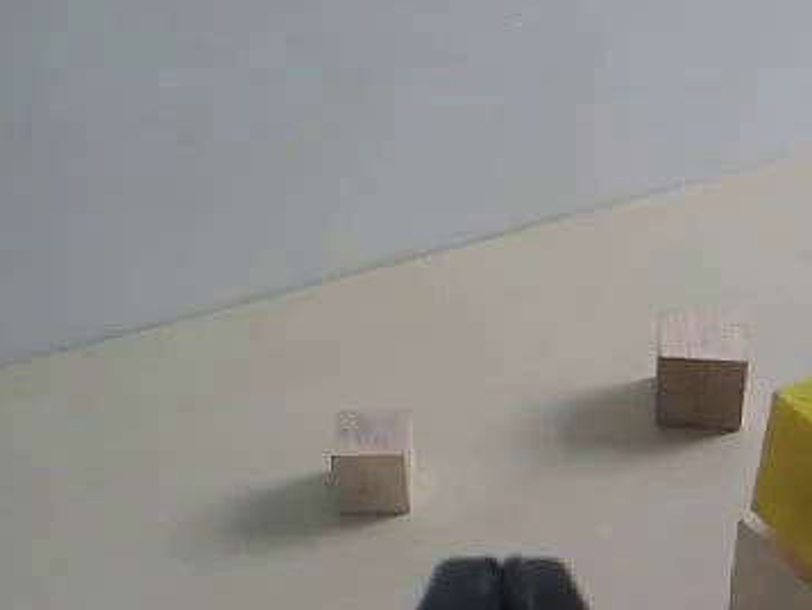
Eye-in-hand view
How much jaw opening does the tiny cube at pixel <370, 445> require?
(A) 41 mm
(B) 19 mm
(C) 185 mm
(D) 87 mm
A
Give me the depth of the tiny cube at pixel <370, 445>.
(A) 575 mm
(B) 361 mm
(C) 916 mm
A
